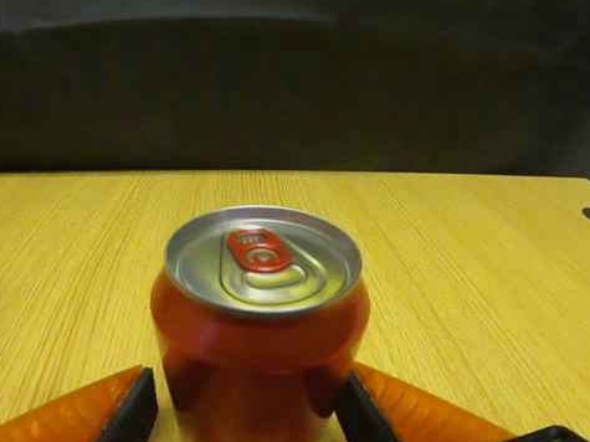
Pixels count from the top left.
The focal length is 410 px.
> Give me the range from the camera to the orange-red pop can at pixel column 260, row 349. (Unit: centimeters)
About 8.5 cm.
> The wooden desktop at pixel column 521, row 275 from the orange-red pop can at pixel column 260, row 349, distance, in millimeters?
Best guess: 255 mm.
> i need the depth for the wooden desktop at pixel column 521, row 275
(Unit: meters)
Roughly 0.265 m.
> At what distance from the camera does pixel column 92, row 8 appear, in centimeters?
The camera is 26.5 cm from pixel column 92, row 8.
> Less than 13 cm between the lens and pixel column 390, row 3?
No.
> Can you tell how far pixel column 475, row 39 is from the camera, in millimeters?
It's about 335 mm away.
